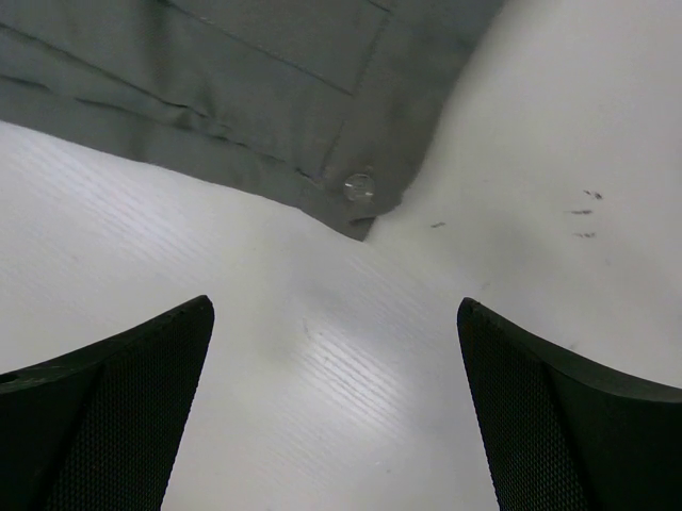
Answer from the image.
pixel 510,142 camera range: 22.0 cm.
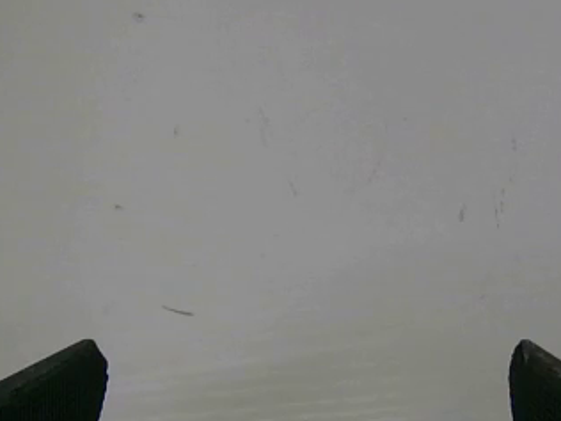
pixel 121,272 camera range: 27.0 cm.
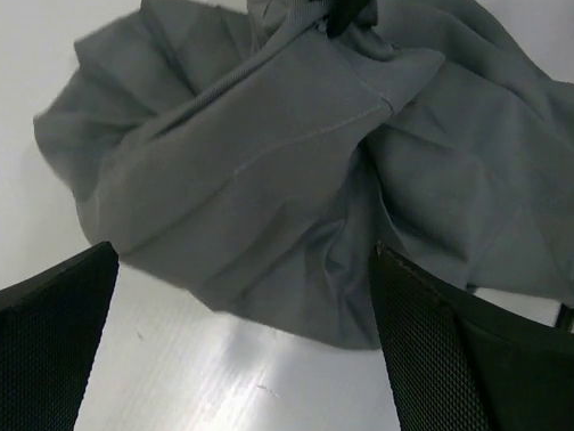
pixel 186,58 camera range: 37.8 cm.
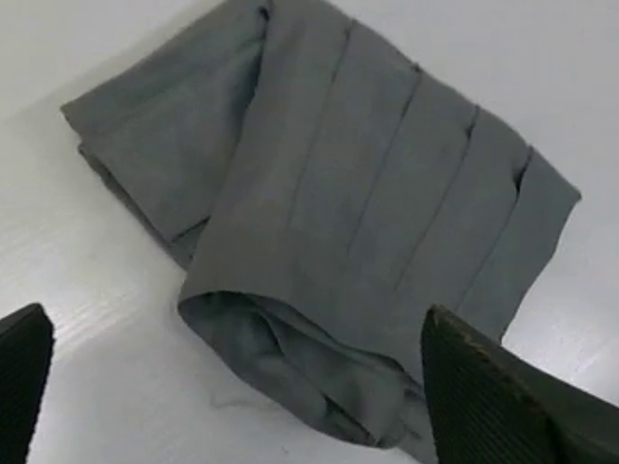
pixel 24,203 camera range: 38.3 cm.
